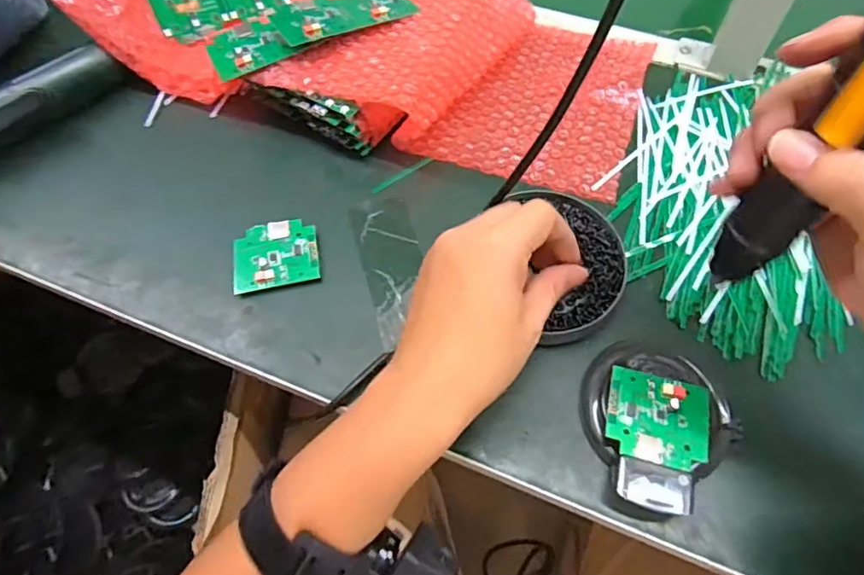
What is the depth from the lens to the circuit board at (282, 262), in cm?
40.5
